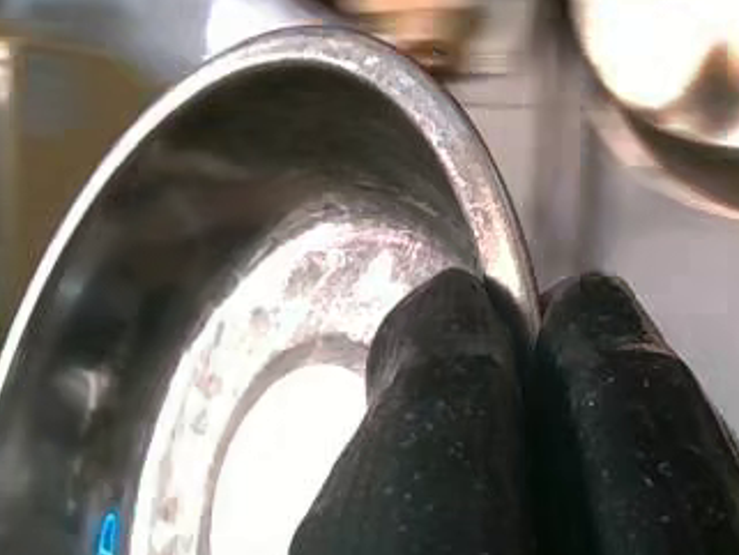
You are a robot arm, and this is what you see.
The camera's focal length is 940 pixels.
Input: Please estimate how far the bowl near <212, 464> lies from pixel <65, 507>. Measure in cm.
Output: approx 3.5 centimeters
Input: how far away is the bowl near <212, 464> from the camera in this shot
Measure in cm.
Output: Somewhere near 18.2 centimeters.
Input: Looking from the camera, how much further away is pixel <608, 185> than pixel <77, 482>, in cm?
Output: That's about 36.1 centimeters.
